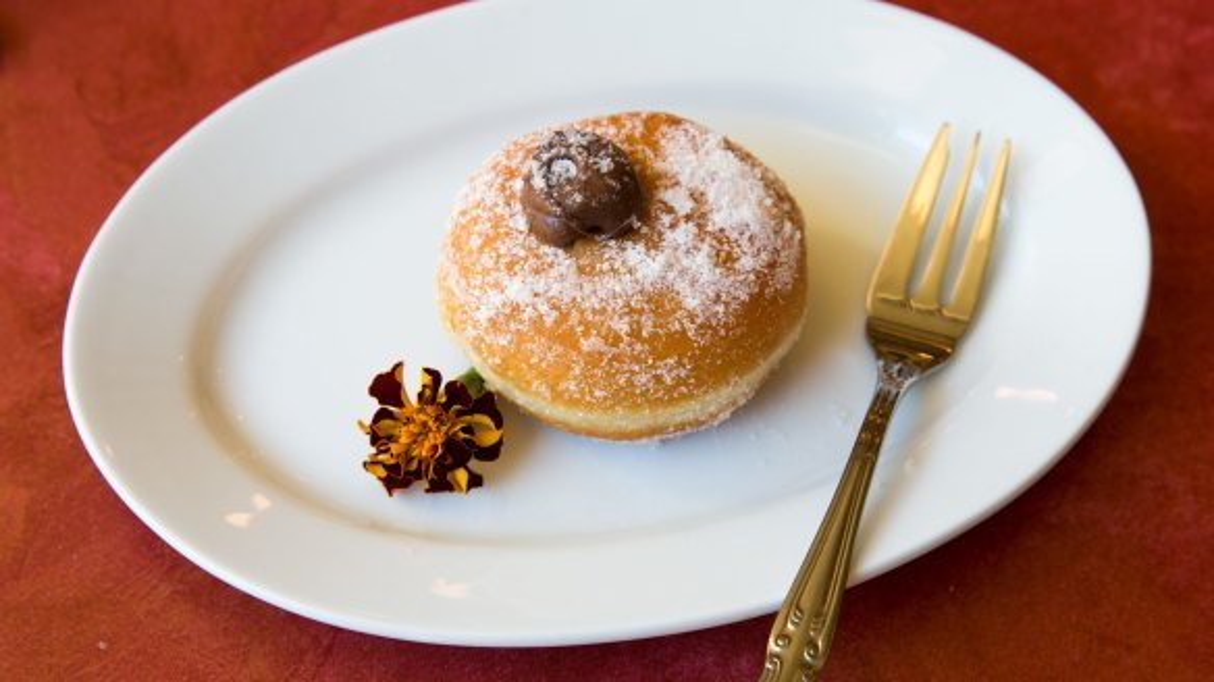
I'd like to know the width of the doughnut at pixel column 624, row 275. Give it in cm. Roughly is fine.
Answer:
8 centimeters
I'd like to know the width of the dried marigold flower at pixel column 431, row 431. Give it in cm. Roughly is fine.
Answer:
3 centimeters
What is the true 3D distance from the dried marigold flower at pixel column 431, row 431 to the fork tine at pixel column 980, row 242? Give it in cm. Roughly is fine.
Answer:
14 centimeters
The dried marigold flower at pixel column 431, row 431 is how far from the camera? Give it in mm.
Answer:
349 millimeters
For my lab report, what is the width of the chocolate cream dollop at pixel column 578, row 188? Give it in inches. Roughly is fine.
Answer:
1 inch
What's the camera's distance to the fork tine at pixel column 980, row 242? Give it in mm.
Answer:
376 millimeters
